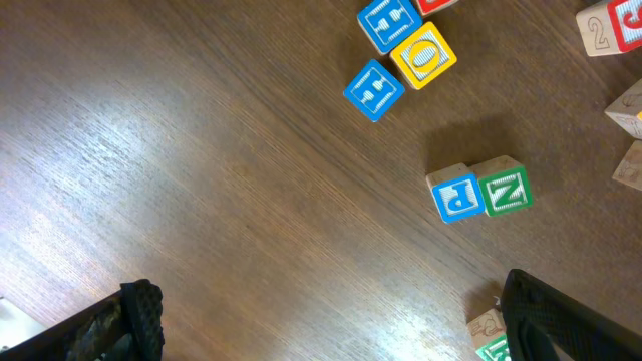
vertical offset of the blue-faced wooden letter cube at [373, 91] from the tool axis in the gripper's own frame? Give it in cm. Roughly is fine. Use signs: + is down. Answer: -3
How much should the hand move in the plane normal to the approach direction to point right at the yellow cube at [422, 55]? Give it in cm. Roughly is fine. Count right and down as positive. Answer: [+6, -5]
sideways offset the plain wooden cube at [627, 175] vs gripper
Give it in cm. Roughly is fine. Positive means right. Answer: +21
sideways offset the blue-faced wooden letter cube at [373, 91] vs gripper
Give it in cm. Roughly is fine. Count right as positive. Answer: +3
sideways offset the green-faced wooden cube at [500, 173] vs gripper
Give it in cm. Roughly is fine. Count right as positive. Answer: +12
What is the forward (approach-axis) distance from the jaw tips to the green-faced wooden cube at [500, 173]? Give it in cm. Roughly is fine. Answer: 13
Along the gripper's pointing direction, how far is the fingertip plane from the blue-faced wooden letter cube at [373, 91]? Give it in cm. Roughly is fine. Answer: 15
